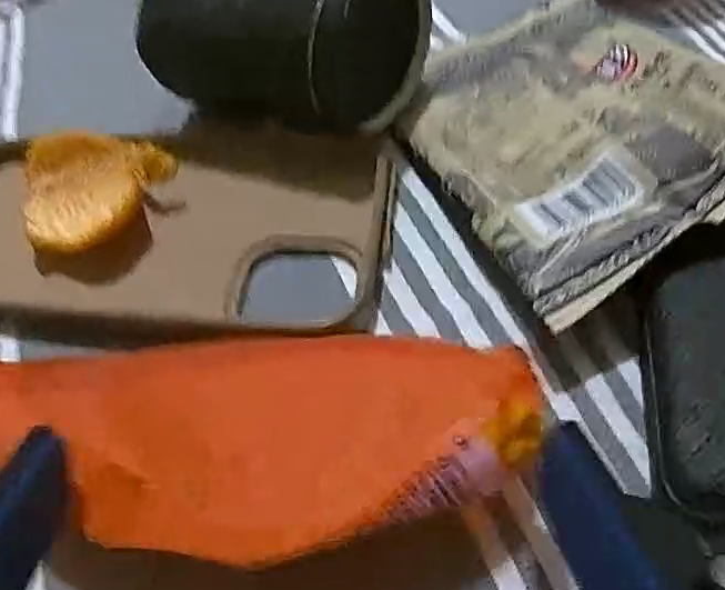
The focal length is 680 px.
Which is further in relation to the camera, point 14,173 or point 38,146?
point 14,173

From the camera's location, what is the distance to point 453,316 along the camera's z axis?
0.563 ft

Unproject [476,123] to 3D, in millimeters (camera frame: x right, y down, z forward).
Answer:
(35, -50, 199)

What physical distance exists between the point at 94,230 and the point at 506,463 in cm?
12.7

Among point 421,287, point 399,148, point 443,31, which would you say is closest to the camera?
point 421,287

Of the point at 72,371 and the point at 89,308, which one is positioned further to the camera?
the point at 89,308

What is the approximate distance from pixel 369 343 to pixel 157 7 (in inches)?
5.04

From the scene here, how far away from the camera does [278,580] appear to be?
0.131m

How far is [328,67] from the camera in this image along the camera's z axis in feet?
0.599

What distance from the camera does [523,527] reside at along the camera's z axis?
0.445 ft

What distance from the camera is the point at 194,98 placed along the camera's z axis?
213 millimetres

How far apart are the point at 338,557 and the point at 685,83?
15.1 centimetres

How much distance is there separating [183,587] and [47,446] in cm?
4.8

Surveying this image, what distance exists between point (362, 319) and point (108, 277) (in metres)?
0.073

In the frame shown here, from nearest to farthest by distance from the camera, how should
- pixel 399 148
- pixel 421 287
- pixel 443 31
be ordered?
pixel 421 287, pixel 399 148, pixel 443 31

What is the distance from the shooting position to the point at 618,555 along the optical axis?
0.082 meters

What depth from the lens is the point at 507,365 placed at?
0.433 ft

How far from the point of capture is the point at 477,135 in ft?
0.644

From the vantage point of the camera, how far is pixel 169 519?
11.2 centimetres

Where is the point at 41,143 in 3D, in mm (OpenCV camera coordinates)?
(-99, -46, 193)

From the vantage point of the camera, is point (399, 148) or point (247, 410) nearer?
point (247, 410)

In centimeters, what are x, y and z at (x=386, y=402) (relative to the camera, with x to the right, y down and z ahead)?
(0.5, 2.0, 12.6)

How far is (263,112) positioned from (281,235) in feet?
0.146
